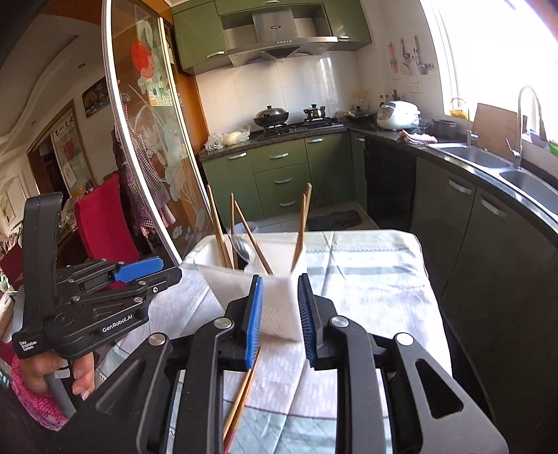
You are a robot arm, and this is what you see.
The estimated distance from the loose chopsticks located at (243, 394) to the holder located at (275, 290) is 17.3 cm.
The metal spoon located at (242, 250) and the spot at pixel (176, 149) are 130.5 cm apart.
The camera is separated from the red chair located at (101, 223) by 81.3 cm.
Measured from the camera, the spot at pixel (261, 220) is 199.2 cm away.
Checking the holder located at (275, 290) against the spot at pixel (136, 213), the one with less depth is the holder located at (275, 290).
